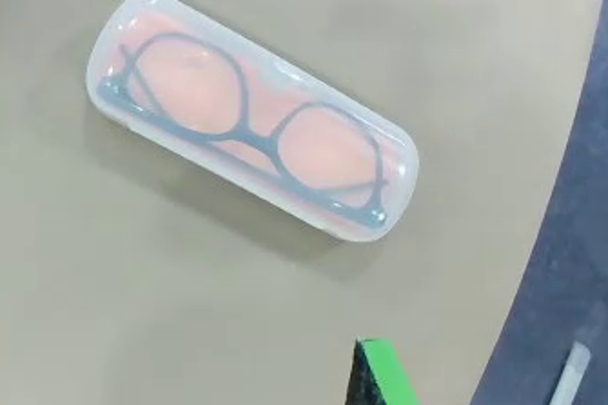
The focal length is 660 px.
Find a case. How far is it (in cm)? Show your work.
Location: (249, 115)
Opposite edges: (100, 36), (409, 201)
Apparent span = √((409 - 100)² + (201 - 36)²) = 350 px
Real span ≈ 16.1 cm
Depth = focal length × real span / apparent span = 660 × 16.1 / 350 = 30.4 cm
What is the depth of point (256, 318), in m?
0.317
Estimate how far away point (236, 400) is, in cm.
31.3
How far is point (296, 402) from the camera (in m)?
0.319
